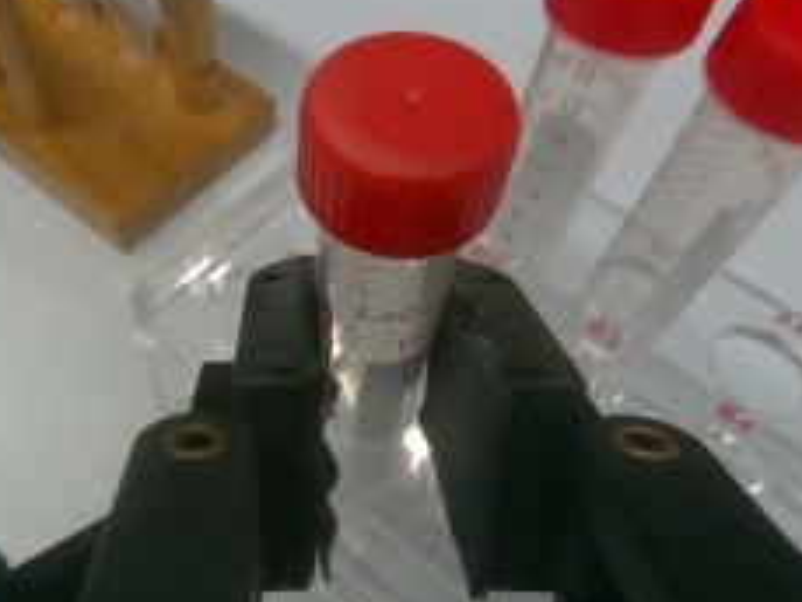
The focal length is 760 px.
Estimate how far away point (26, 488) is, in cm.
18.3
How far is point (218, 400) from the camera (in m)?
0.084
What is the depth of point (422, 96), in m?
0.062
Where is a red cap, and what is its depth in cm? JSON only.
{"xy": [408, 99], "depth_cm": 6.2}
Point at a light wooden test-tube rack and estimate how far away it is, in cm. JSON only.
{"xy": [124, 131], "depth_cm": 22.8}
